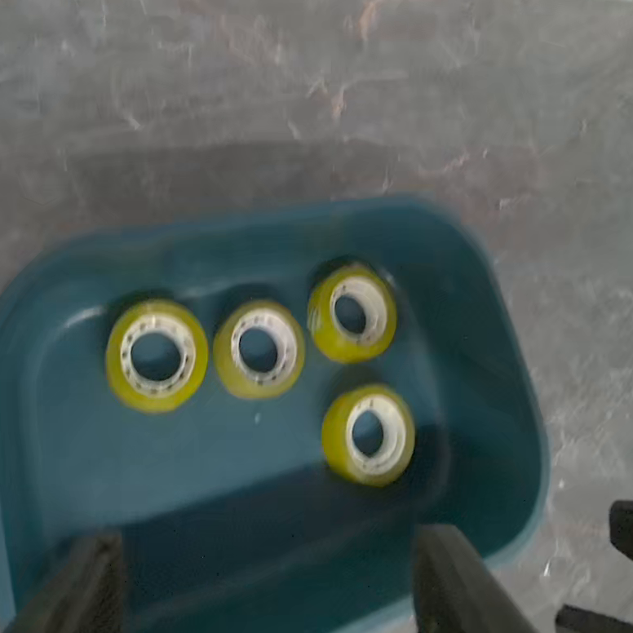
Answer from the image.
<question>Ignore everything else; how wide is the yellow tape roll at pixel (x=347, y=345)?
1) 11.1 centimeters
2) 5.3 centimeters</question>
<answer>2</answer>
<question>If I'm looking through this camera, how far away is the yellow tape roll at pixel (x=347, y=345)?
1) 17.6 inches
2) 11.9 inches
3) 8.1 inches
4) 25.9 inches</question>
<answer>2</answer>
